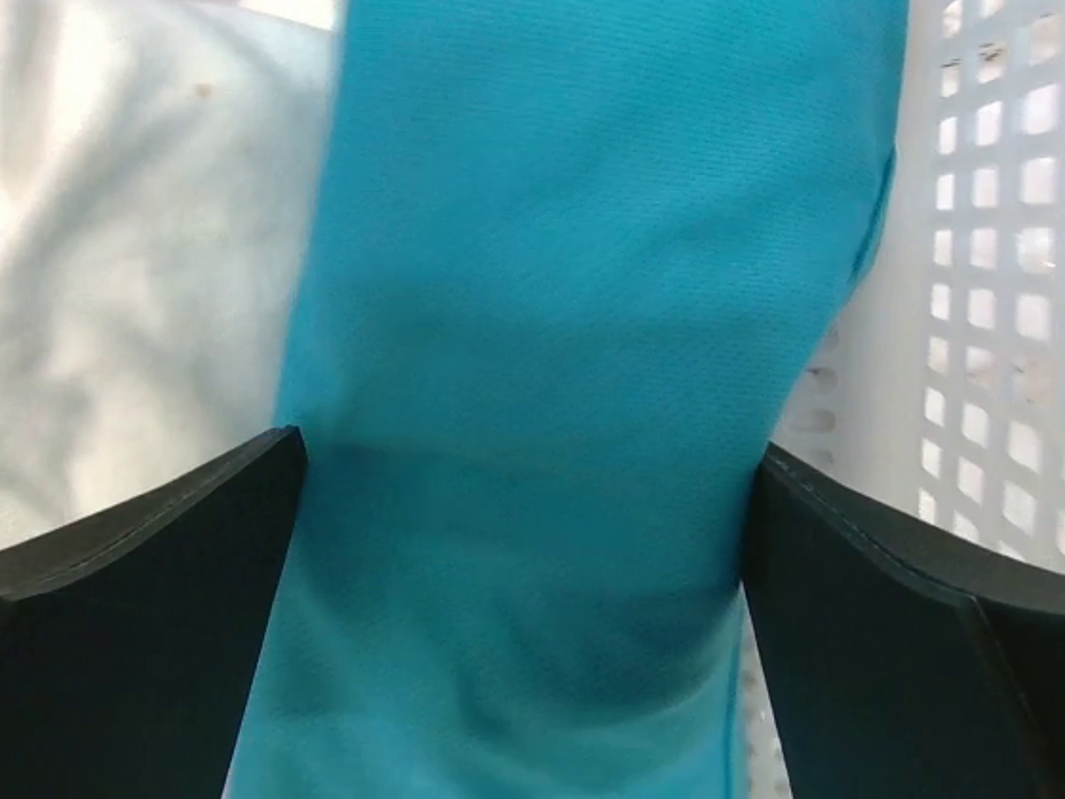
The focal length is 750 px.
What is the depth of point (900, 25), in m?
0.140
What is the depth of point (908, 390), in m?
0.162
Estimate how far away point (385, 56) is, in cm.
12.5
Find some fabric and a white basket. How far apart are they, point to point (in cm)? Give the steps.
Fabric: at (603, 189), depth ~ 12.4 cm
White basket: at (976, 390), depth ~ 15.2 cm
Gap across the image ~ 8.7 cm
Depth gap = 15.2 - 12.4 = 2.8 cm
Distance = sqrt(gap across the image**2 + depth gap**2) = sqrt(8.7**2 + 2.8**2) = 9.1 cm
